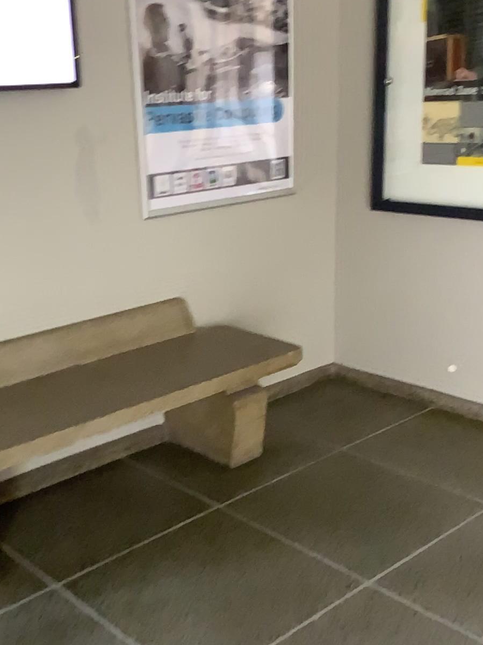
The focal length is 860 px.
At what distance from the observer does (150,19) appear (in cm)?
329

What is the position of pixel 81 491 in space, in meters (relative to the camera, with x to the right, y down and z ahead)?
(-0.60, 0.63, 3.18)

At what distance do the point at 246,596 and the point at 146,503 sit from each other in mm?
675

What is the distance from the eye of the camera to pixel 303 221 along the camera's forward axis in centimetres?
407

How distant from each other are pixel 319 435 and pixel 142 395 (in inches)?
39.7

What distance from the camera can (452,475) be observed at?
3.29 metres

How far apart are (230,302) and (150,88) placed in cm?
103

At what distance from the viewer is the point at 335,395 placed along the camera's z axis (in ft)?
13.5

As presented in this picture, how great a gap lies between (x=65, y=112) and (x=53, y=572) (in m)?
1.61

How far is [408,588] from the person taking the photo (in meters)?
2.58

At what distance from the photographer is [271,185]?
3882mm

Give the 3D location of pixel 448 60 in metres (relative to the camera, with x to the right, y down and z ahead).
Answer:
(0.85, -1.08, 3.59)

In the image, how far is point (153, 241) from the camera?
352cm

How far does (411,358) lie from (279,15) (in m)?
1.65

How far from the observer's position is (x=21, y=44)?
288 cm

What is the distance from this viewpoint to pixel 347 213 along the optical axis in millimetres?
4190

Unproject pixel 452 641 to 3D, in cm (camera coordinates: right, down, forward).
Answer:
(57, 86, 234)
